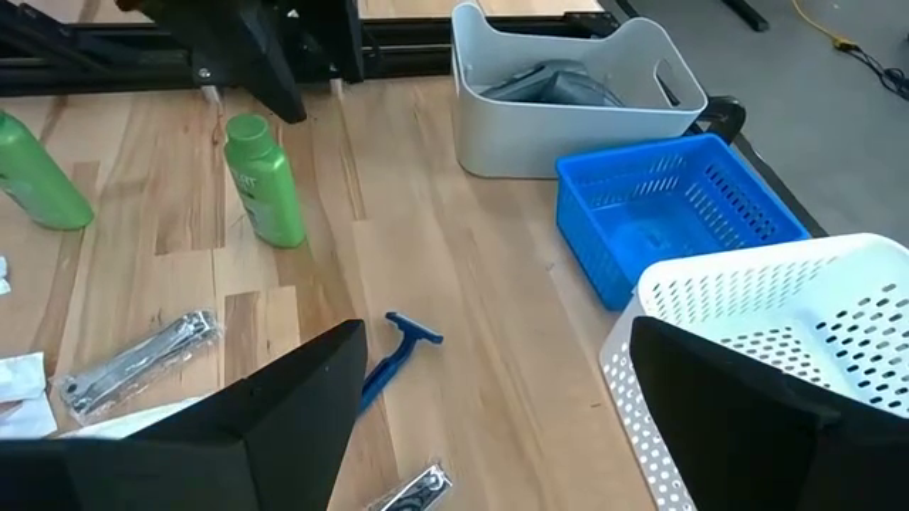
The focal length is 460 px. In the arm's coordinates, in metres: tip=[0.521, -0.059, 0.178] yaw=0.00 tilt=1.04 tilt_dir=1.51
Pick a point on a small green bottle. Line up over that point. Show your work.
Small green bottle: pixel (253, 154)
Where the gripper would land: (454, 492)
Gap right in the picture ≈ -0.121 m
Gap up in the picture ≈ 0.150 m
Picture right, in the arm's axes = (cos(yaw), sin(yaw)) = (cos(0.00), sin(0.00)) = (1.000, 0.000)
Picture up, in the arm's axes = (-sin(yaw), cos(yaw)) = (0.000, 1.000)
Move = gap right × picture right + gap up × picture up = -0.121 × (1.000, 0.000) + 0.150 × (0.000, 1.000) = (-0.121, 0.150) m
Goal = tip + move = (0.521, -0.059) + (-0.121, 0.150) = (0.400, 0.091) m
Distance to move = √((-0.121)² + 0.150²) = 0.193 m
Lined up before the move (within 0.02 m)? 0.193 ≥ 0.02, so no
